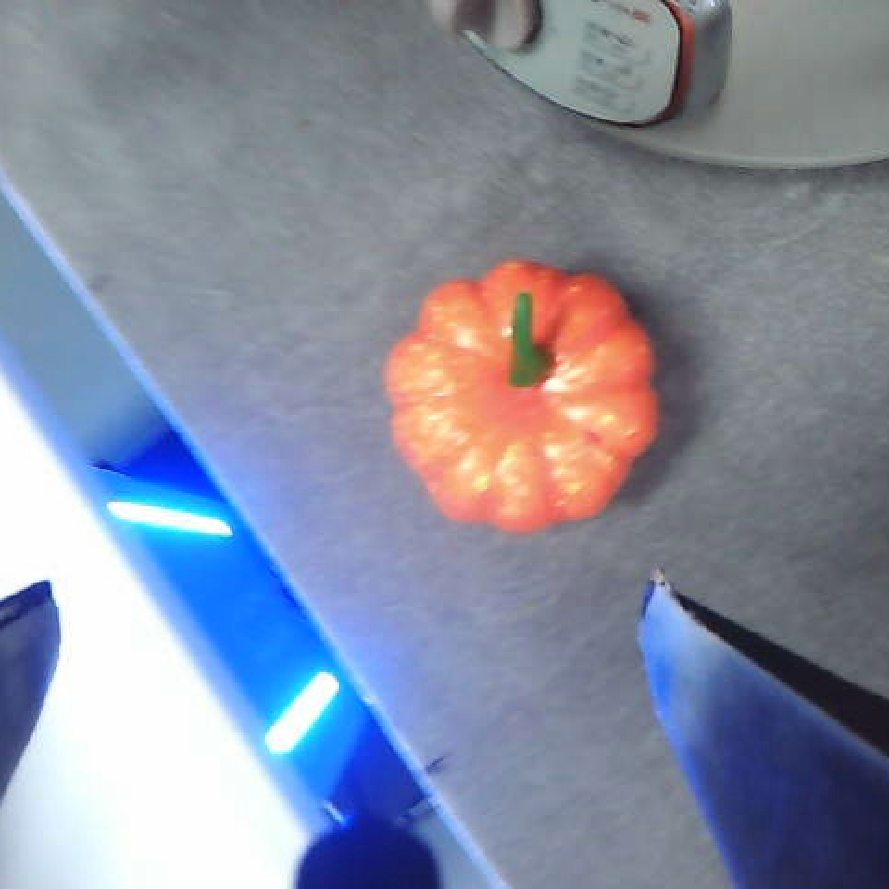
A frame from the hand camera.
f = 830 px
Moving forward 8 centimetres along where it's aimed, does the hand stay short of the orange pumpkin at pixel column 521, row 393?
Yes

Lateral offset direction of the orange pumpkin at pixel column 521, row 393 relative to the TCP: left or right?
From what I can see, right.

